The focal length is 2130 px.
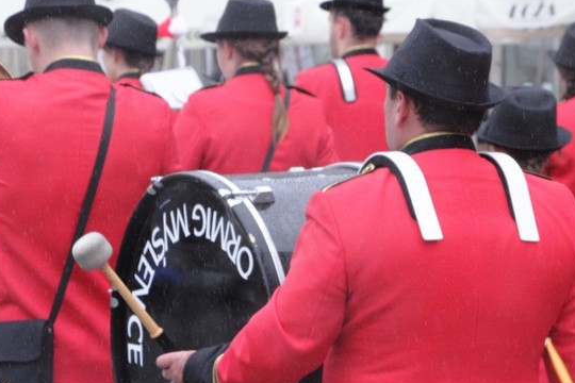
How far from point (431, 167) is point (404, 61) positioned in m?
0.27

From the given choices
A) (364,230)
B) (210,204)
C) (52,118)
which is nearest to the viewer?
(364,230)

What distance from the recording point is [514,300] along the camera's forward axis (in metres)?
4.23

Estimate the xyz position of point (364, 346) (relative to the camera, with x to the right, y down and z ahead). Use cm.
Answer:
(15, 31, 421)

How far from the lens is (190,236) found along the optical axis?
17.3 ft

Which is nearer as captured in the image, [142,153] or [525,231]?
[525,231]

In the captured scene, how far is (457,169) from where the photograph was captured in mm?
4259

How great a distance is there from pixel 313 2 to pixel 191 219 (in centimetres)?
1212

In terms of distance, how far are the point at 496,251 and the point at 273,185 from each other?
111 centimetres

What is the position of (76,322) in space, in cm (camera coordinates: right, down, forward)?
(-63, 39, 638)

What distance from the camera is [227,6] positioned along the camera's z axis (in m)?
9.00

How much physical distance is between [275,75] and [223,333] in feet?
12.4

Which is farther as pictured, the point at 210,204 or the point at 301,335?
the point at 210,204

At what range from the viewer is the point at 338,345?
4301mm

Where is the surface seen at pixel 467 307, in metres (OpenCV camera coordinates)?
(0.35, 0.23, 4.17)

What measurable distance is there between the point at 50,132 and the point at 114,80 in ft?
11.8

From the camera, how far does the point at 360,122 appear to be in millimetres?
9808

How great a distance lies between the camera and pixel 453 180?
423 centimetres

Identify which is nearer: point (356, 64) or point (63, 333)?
point (63, 333)

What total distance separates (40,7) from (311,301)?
2569 millimetres

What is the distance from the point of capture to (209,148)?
8.62 m

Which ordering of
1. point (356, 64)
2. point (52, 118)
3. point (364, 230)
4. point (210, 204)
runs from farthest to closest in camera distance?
point (356, 64) > point (52, 118) > point (210, 204) > point (364, 230)

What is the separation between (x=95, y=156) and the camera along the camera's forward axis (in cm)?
630
